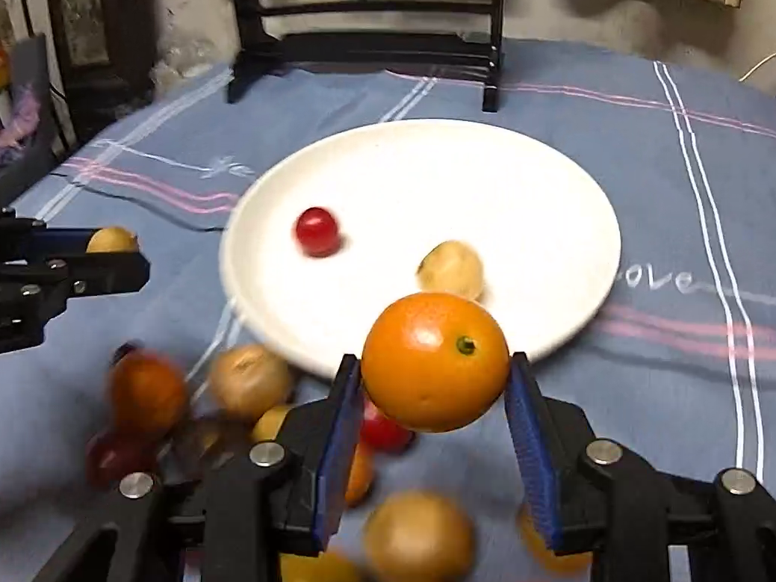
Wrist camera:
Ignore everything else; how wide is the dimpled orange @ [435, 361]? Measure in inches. To grasp the dimpled orange @ [435, 361], the gripper must open about 1.4 in.
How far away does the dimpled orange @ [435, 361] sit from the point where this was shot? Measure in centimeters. The range from the camera to the dimpled orange @ [435, 361] is 10.0 cm.
